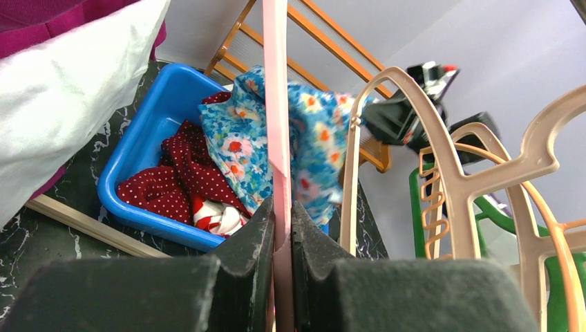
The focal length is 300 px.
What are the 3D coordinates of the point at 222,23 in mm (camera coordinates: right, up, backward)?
(-145, 320, -655)

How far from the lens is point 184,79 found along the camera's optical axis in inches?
21.85

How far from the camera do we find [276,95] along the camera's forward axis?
0.115 meters

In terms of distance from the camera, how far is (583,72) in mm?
591

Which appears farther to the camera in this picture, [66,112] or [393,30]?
[393,30]

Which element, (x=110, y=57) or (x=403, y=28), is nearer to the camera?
(x=110, y=57)

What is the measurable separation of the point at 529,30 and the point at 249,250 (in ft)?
2.855

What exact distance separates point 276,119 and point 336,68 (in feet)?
2.345

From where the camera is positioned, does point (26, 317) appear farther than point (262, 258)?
No

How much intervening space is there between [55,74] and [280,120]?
0.611 feet

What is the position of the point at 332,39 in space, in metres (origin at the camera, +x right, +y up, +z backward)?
(0.097, 0.282, -0.646)

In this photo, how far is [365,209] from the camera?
913 millimetres

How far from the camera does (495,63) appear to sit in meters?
0.711

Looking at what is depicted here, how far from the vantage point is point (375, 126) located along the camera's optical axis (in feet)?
1.499

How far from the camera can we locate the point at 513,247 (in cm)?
40.8

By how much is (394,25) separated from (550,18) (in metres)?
0.336

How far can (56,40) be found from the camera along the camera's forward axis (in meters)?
0.208
